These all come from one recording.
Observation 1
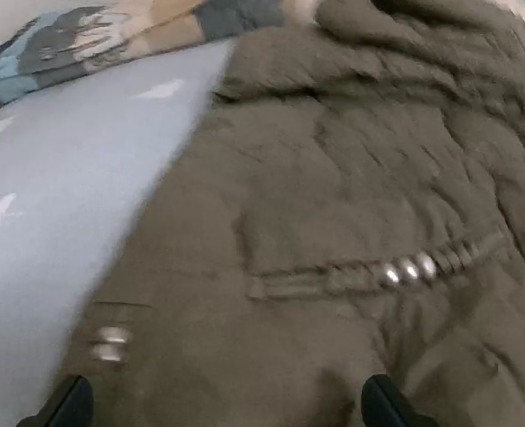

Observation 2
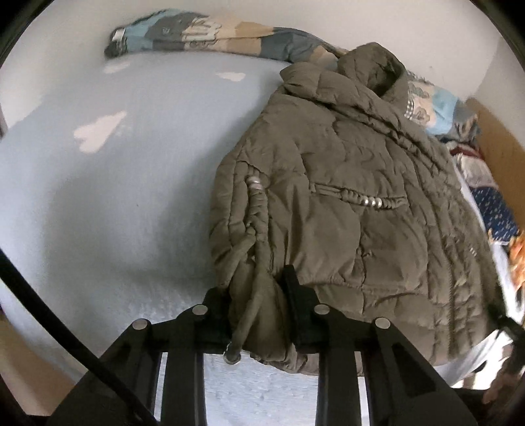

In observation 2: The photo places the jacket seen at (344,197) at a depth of 16cm.
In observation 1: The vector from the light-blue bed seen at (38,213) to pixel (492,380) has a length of 33cm.
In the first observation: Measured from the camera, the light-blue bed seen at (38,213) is 28cm away.
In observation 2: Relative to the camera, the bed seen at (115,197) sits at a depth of 14cm.
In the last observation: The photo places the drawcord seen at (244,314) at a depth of 8cm.
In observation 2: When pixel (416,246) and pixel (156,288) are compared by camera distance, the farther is pixel (416,246).
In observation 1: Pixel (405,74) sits 27cm from the camera.
